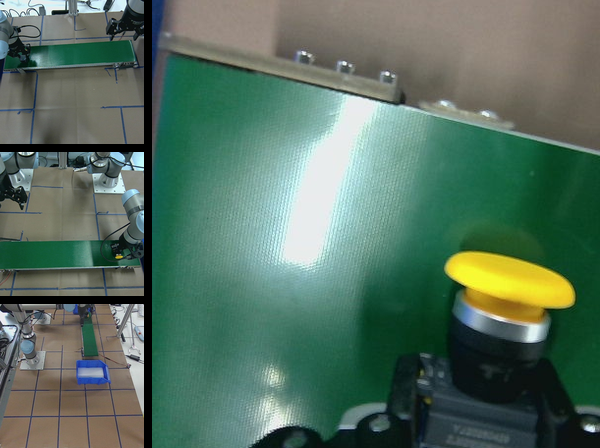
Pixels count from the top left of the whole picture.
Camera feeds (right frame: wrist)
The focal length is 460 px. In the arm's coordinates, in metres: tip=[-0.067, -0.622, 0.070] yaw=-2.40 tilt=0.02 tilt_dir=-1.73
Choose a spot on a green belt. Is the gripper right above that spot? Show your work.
Green belt: pixel (316, 204)
Where the gripper would land: (480, 383)
Offset right in the image ≈ -0.054 m
Offset up in the image ≈ 0.063 m
Image right, in the arm's axes = (cos(yaw), sin(yaw)) = (cos(-2.40), sin(-2.40)) = (-0.737, -0.675)
Image up, in the arm's axes = (-sin(yaw), cos(yaw)) = (0.675, -0.737)
Move = offset right · image right + offset up · image up = -0.054 · (-0.737, -0.675) + 0.063 · (0.675, -0.737) = (0.082, -0.010) m
Target = tip + move = (-0.067, -0.622) + (0.082, -0.010) = (0.015, -0.632) m
Length of the move = √(0.082² + (-0.010)²) = 0.083 m
Lined up (within 0.02 m)? 0.083 ≥ 0.02, so no
